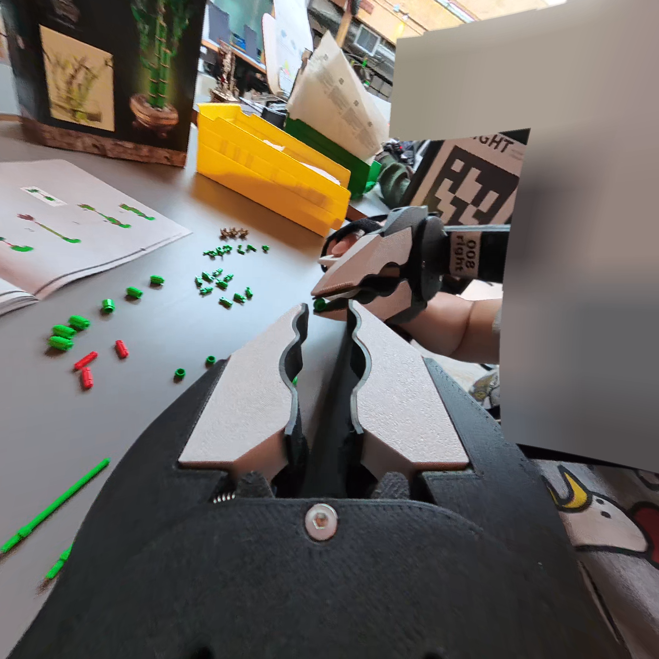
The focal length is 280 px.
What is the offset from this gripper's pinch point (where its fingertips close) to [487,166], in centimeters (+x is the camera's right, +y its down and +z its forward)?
(31.1, -30.4, 38.9)

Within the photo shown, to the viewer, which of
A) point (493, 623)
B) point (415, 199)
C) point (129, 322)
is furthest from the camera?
point (415, 199)

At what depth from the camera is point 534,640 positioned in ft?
0.124

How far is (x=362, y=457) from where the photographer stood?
0.240ft

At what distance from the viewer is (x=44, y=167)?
320 mm

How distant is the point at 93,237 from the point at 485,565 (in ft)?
1.239

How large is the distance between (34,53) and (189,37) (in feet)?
0.602

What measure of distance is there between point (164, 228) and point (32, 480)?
291mm

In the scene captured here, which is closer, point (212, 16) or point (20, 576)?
point (20, 576)

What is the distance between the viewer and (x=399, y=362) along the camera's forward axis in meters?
0.093

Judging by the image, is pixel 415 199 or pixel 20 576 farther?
pixel 415 199

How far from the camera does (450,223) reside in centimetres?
61.4

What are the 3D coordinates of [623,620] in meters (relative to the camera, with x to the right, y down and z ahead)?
(0.149, 0.147, 0.140)

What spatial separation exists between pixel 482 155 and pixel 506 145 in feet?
0.136

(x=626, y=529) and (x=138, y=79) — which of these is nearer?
(x=626, y=529)

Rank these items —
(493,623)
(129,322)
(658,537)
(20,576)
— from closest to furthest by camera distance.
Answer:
(493,623)
(20,576)
(658,537)
(129,322)

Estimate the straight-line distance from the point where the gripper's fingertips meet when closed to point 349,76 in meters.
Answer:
0.788

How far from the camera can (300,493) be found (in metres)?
0.198

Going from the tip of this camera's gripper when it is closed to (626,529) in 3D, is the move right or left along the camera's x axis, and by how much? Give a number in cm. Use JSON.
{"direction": "right", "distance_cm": 16.9}

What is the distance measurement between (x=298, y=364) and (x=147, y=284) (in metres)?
0.239

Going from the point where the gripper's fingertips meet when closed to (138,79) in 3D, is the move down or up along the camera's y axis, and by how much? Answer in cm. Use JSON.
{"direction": "up", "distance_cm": 32.0}

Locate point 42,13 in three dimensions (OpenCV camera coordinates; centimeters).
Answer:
(-29.6, -32.5, 28.5)

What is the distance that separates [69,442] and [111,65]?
0.450 m

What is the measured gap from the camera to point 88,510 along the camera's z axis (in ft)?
0.477

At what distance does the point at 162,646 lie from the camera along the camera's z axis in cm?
3.8

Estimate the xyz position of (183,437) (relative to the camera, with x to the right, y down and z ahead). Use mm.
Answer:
(-37, 27, 69)

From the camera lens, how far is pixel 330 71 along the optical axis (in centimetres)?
67.4
